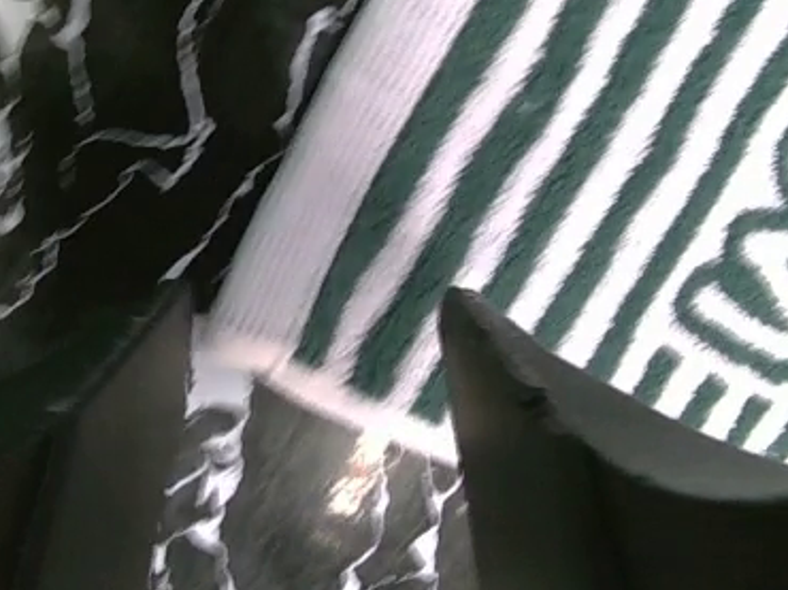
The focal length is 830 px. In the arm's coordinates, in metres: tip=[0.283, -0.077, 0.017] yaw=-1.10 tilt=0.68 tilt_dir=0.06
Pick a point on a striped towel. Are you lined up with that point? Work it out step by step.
Striped towel: pixel (663, 90)
Going straight down, the gripper lands at: (295, 293)
Gap right in the picture ≈ 0.078 m
Gap up in the picture ≈ 0.038 m
Picture right, in the arm's axes = (cos(yaw), sin(yaw)) = (cos(-1.10), sin(-1.10)) = (0.454, -0.891)
Picture up, in the arm's axes = (-sin(yaw), cos(yaw)) = (0.891, 0.454)
Move = gap right × picture right + gap up × picture up = 0.078 × (0.454, -0.891) + 0.038 × (0.891, 0.454) = (0.069, -0.052) m
Goal = tip + move = (0.283, -0.077) + (0.069, -0.052) = (0.352, -0.129) m
Length of the move = √(0.069² + (-0.052)²) = 0.086 m
Lined up (within 0.02 m)? 0.086 ≥ 0.02, so no
